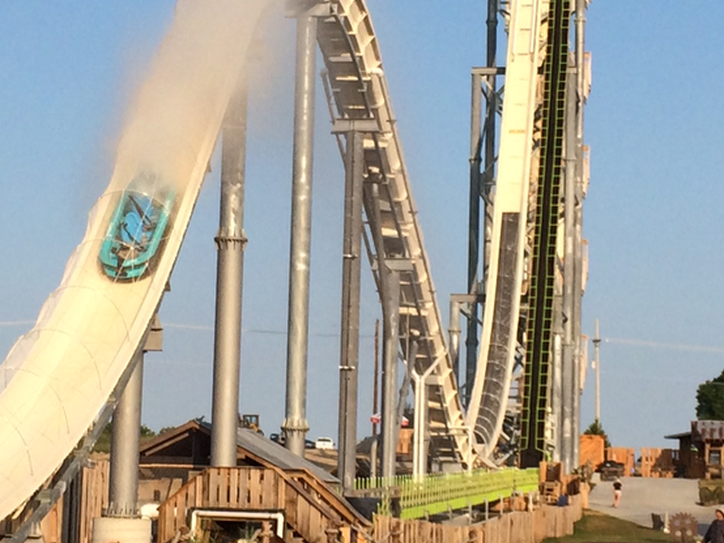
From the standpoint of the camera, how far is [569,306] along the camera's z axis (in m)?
63.7

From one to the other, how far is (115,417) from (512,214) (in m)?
33.9

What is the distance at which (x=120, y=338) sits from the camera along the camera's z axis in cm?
2379

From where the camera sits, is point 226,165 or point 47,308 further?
point 226,165

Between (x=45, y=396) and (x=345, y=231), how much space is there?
1611 cm

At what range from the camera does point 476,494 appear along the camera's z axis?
134 feet

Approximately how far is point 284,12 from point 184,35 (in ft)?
22.8

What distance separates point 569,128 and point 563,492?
45.7 feet

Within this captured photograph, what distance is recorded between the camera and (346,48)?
1448 inches

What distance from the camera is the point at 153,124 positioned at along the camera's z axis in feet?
84.4

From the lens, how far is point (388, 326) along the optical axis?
3996 cm

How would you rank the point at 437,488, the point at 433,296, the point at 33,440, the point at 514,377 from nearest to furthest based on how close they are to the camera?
the point at 33,440
the point at 437,488
the point at 433,296
the point at 514,377

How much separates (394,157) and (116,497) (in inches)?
645

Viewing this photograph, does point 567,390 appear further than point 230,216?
Yes

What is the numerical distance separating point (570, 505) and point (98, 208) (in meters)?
28.6

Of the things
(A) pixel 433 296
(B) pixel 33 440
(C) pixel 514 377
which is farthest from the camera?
(C) pixel 514 377

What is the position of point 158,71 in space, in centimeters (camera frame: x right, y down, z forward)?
(-303, -299, 2624)

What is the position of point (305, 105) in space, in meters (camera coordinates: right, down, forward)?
(-1.10, -3.23, 34.16)

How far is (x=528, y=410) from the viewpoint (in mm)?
59145

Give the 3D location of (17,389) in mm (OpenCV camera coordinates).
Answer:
(-4436, 1524, 22732)

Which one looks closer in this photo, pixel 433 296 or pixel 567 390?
pixel 433 296

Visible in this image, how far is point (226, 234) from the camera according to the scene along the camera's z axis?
2915 centimetres

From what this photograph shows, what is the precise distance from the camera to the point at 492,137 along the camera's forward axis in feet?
212
